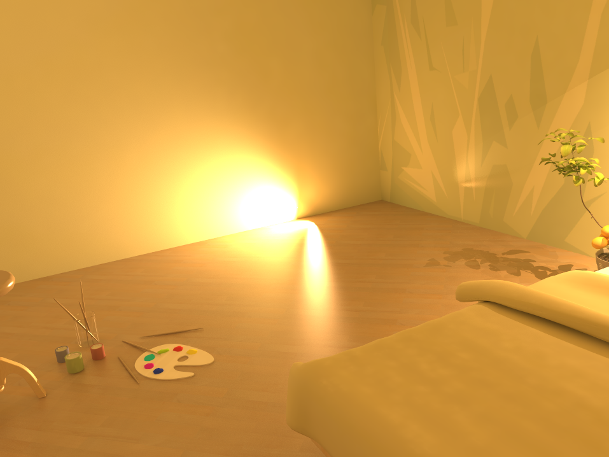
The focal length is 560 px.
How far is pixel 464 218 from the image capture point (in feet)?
14.0

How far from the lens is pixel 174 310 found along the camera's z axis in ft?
10.3

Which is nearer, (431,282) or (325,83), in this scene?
(431,282)

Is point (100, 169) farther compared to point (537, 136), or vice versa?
point (100, 169)

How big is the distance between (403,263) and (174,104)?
1997mm

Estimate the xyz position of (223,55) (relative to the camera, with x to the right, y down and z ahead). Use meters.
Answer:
(-0.61, -1.29, 4.18)

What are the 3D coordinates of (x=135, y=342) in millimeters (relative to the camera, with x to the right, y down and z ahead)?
(-843, 567, 2812)

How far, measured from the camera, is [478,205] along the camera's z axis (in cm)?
410

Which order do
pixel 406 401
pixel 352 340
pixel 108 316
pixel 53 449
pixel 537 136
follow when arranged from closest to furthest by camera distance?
pixel 406 401 < pixel 53 449 < pixel 352 340 < pixel 108 316 < pixel 537 136

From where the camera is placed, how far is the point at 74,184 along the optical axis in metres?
3.87

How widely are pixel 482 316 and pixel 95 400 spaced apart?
1582 millimetres

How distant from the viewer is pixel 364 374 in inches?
61.3

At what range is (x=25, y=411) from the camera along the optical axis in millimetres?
2294

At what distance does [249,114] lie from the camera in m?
4.38

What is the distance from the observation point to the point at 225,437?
2023 millimetres

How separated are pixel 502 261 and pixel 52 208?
2.97 metres

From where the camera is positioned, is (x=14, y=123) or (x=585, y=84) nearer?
(x=585, y=84)

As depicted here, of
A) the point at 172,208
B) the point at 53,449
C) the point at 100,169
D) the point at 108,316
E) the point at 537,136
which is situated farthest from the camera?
the point at 172,208

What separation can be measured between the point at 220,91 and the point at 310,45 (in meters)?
0.85

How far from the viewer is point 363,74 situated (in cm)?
479

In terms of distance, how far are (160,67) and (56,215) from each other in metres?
1.26

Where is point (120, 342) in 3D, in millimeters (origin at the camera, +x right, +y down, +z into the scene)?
(-922, 572, 2820)

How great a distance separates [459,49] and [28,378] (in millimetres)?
3328
